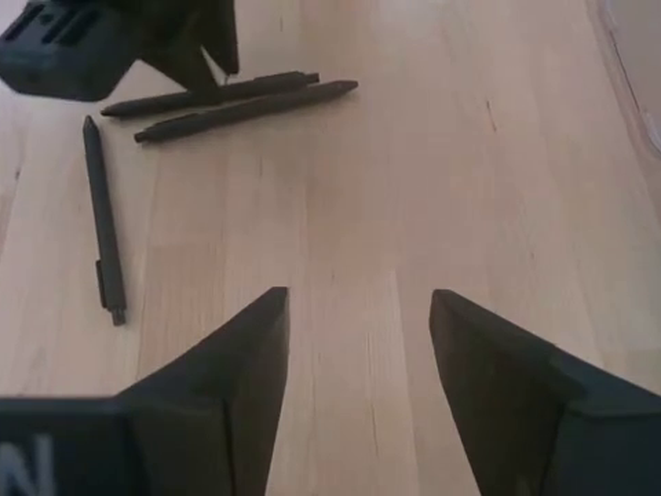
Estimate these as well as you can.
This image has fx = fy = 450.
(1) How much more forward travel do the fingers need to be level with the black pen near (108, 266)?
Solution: 14 cm
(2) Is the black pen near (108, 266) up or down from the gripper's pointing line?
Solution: down
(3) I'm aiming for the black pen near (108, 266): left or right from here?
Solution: left
